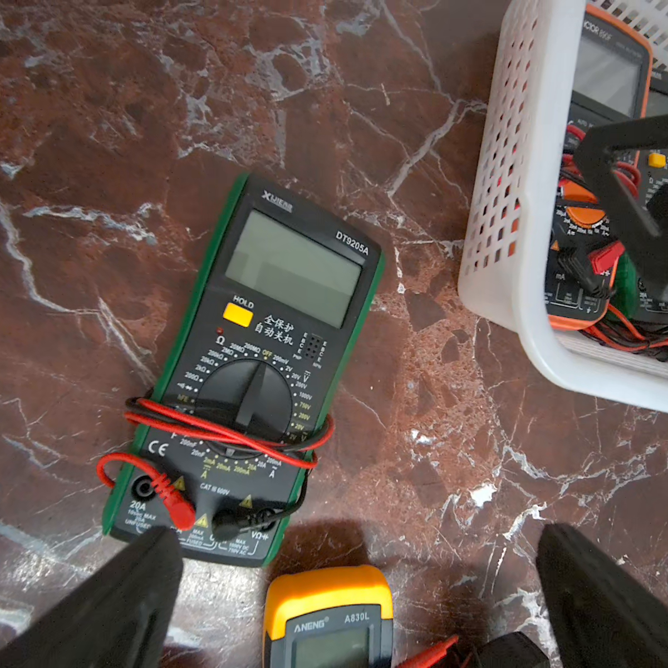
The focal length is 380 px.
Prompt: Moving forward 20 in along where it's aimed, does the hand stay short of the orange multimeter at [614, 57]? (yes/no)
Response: No.

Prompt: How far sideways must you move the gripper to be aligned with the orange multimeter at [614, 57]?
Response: Right 6.1 in.

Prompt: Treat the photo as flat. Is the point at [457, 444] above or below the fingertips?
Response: Above.

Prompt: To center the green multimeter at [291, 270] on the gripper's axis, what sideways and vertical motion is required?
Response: Left 1.3 in and up 1.1 in.

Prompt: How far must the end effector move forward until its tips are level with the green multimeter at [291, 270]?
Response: 4.7 in.

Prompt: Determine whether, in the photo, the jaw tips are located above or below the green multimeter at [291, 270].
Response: Below.

